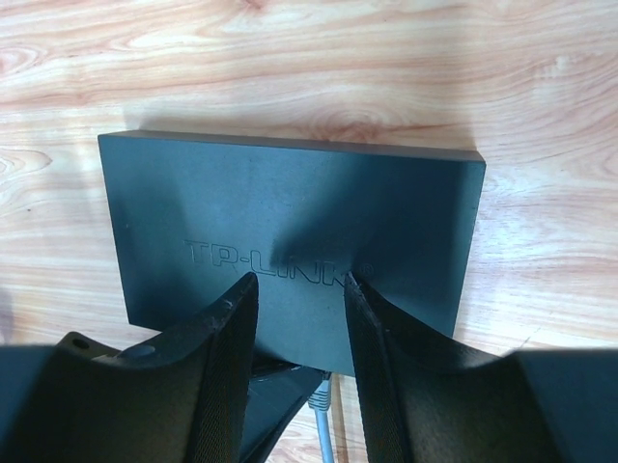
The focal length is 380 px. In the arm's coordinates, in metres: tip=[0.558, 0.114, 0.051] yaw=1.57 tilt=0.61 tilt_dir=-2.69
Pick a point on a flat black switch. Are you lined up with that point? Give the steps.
Flat black switch: pixel (291, 213)
Going straight down, the gripper lands at: (306, 275)
Gap right in the picture: about -0.006 m
Gap up in the picture: about 0.026 m
Picture right, in the arm's axes = (cos(yaw), sin(yaw)) = (cos(1.57), sin(1.57)) = (0.001, 1.000)
Picture up, in the arm's axes = (-sin(yaw), cos(yaw)) = (-1.000, 0.001)
Move = gap right * picture right + gap up * picture up = -0.006 * (0.001, 1.000) + 0.026 * (-1.000, 0.001) = (-0.026, -0.006) m
New position = tip + move = (0.558, 0.114) + (-0.026, -0.006) = (0.532, 0.108) m
Distance to move = sqrt((-0.026)^2 + (-0.006)^2) = 0.027 m
Lined up (within 0.02 m)? 0.027 >= 0.02, so no
